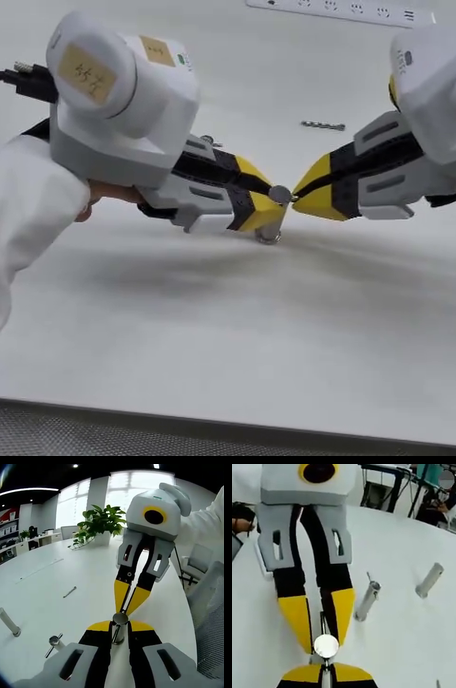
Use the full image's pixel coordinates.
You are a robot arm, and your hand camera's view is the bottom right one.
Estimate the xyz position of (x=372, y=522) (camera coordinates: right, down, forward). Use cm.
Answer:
(8.6, -15.4, 44.9)

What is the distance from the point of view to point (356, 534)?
0.378 meters

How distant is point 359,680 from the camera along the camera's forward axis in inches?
3.09

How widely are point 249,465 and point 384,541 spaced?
1.058ft

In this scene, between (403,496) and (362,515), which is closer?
(362,515)

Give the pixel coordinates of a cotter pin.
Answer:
(326,670)

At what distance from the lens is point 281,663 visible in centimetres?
15.0

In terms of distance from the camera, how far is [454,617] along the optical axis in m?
0.251

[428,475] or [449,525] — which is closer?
[428,475]

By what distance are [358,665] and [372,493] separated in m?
2.373

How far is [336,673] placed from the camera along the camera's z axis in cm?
9.0

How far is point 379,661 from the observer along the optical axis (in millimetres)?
175

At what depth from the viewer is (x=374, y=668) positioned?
16.7cm

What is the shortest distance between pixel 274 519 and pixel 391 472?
0.649 metres

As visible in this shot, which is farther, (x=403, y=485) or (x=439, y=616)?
(x=403, y=485)

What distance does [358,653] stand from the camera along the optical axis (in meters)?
0.177

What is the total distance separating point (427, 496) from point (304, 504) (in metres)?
2.409

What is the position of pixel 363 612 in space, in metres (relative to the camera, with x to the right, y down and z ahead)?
(0.025, 0.045, 0.199)
